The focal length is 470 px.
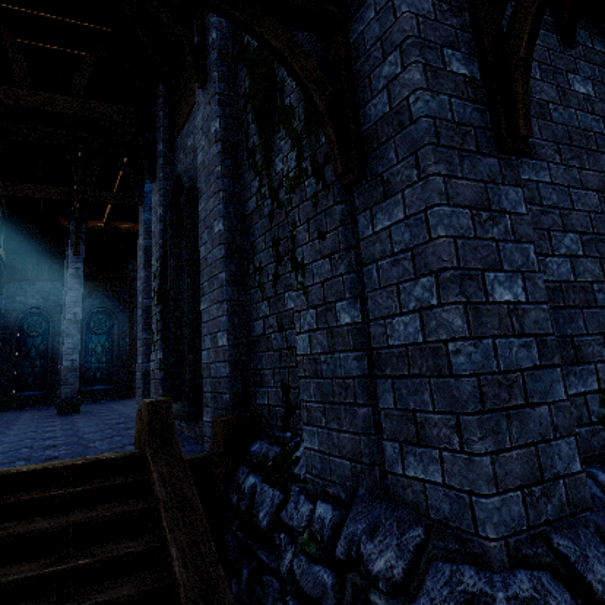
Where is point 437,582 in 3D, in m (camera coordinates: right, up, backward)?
(0.66, -1.35, -2.55)

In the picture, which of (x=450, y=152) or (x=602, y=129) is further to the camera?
(x=602, y=129)

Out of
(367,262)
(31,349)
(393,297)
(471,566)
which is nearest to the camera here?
(471,566)

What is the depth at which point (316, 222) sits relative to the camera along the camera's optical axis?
381 centimetres

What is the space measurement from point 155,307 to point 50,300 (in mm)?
16458

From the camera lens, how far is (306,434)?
13.2ft

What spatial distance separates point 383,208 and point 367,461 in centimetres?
167

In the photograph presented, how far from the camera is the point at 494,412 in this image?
254 centimetres

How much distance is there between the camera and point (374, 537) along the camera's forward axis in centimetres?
301

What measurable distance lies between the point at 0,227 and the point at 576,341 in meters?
23.9

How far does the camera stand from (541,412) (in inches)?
106

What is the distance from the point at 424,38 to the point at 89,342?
24.7 metres

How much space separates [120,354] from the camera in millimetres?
24493

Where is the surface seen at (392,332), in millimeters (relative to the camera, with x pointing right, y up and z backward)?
(563, -170, -2998)

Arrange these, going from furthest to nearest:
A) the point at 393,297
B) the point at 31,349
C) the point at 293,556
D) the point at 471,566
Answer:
the point at 31,349, the point at 293,556, the point at 393,297, the point at 471,566

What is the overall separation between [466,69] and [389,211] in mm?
1084

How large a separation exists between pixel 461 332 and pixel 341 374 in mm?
1204

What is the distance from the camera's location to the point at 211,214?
6407 mm

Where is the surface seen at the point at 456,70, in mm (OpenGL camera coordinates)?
(1006, 1509, -2881)

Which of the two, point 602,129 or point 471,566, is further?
point 602,129

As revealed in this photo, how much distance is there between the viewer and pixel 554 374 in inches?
111

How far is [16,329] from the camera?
73.5 ft
